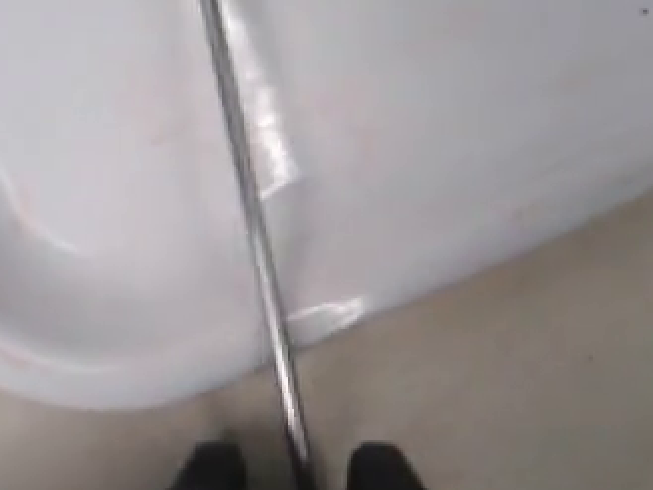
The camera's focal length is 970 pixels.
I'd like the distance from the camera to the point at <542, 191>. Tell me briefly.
Maybe 14.6cm.
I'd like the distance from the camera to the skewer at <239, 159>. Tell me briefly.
Maybe 12.8cm.
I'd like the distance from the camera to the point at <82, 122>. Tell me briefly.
Maybe 12.1cm.
